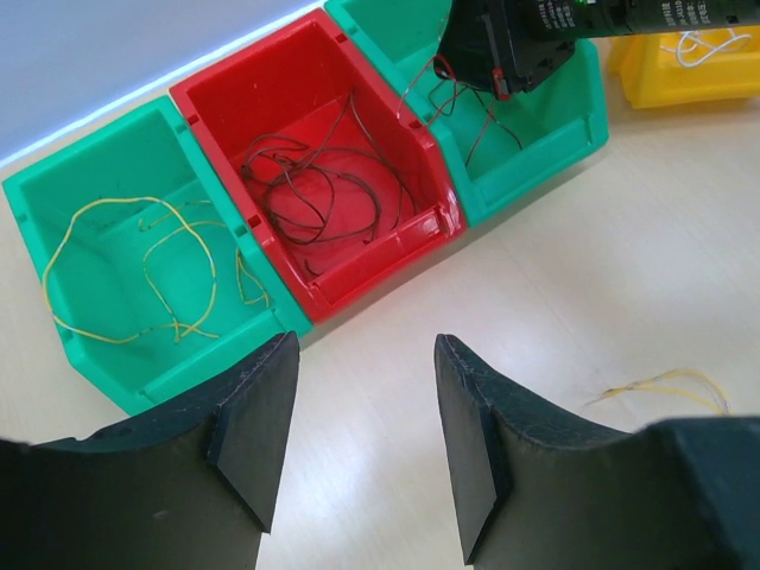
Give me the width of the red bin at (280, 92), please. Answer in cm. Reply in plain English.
The real-world width of the red bin at (280, 92) is close to 11.9 cm.
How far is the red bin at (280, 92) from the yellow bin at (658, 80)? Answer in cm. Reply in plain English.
distance from the red bin at (280, 92) to the yellow bin at (658, 80) is roughly 27.2 cm
